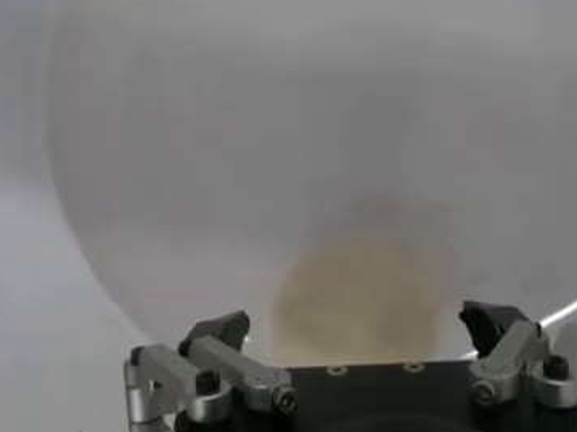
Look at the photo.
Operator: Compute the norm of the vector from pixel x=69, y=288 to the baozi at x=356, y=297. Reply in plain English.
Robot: The distance separating pixel x=69, y=288 and the baozi at x=356, y=297 is roughly 0.145m.
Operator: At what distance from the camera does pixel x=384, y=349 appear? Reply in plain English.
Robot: From the viewpoint of this photo, pixel x=384, y=349 is 0.279m away.
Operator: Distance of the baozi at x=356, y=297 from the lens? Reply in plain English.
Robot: The distance between the lens and the baozi at x=356, y=297 is 0.273m.
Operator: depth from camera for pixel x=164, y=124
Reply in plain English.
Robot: The distance from the camera to pixel x=164, y=124 is 0.268m.
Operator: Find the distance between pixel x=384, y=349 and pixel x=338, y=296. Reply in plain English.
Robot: From pixel x=384, y=349 to pixel x=338, y=296 it is 0.038m.
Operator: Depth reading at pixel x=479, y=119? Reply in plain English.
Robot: Relative to the camera, pixel x=479, y=119 sits at a depth of 0.270m.
